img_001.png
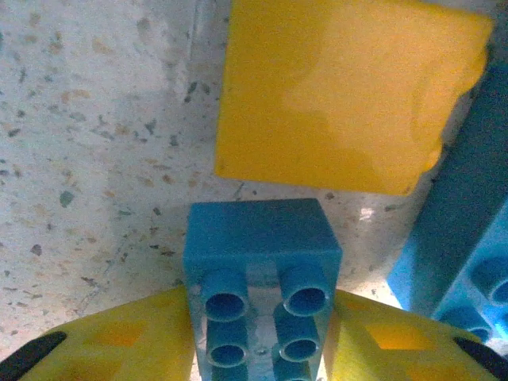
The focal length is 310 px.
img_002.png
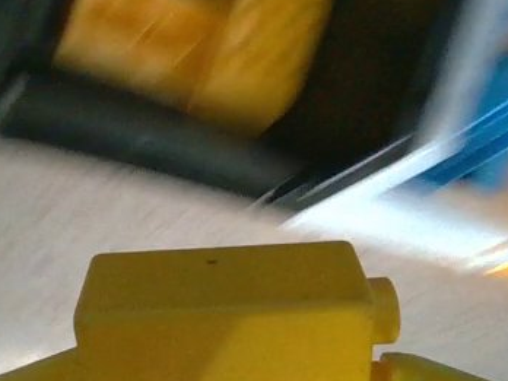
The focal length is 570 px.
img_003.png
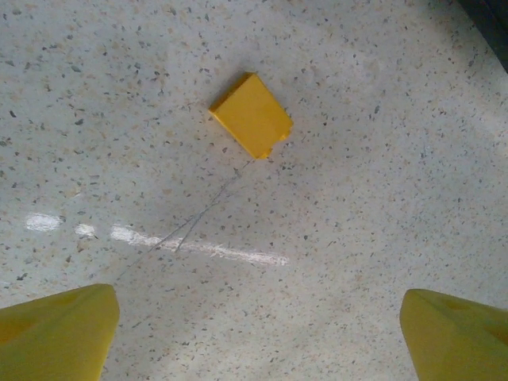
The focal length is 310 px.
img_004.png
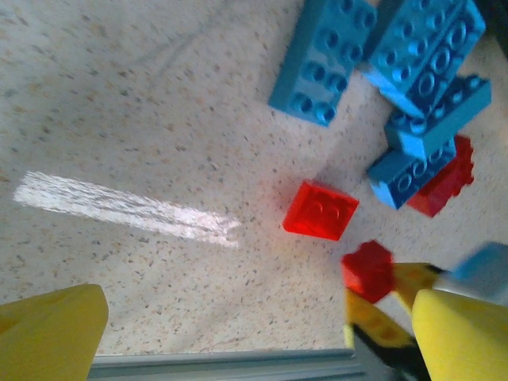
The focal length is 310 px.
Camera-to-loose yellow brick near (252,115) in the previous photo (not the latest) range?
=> 0.172 m
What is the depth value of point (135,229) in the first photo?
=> 0.077 m
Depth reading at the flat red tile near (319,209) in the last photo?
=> 0.194 m
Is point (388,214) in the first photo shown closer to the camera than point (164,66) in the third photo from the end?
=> yes
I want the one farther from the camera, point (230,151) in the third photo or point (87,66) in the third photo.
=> point (230,151) in the third photo
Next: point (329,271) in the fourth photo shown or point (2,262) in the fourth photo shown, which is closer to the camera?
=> point (2,262) in the fourth photo shown
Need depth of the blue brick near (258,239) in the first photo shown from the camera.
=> 0.063 m
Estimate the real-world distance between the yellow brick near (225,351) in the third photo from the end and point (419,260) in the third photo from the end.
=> 0.237 m
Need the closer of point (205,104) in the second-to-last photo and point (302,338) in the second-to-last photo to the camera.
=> point (205,104) in the second-to-last photo
